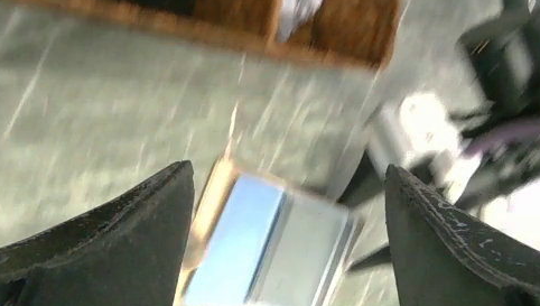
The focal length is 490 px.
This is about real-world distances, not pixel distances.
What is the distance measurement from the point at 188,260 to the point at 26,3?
18.6 cm

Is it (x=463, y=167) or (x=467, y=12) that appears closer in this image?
(x=463, y=167)

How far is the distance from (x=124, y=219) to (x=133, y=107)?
0.201 m

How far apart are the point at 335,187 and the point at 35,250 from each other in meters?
0.370

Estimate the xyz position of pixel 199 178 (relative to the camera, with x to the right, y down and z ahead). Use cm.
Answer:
(-4.7, 1.7, 33.6)

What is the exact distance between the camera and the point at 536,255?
0.261 ft

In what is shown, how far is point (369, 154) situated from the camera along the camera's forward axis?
0.375 m

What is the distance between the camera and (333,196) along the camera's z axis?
1.448 ft

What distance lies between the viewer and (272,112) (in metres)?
0.368

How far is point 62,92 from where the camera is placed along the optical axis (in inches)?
10.33

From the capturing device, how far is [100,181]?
0.288 meters

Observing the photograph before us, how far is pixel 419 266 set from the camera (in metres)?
0.102

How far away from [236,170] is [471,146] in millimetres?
168

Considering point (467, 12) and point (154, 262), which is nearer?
point (154, 262)

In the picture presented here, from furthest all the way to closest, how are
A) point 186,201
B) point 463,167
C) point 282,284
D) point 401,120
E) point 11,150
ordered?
point 282,284
point 463,167
point 401,120
point 11,150
point 186,201

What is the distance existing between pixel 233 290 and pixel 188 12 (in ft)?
0.676

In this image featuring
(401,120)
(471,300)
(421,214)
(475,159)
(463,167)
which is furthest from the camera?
(475,159)

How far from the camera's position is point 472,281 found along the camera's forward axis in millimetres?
70

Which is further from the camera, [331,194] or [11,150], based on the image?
[331,194]

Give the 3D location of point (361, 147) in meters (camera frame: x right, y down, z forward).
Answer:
(0.087, -0.006, 0.454)

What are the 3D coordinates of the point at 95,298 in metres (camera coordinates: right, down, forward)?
(-0.029, 0.024, 0.085)

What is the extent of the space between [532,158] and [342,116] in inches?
6.29

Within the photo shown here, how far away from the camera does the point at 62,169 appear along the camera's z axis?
272mm
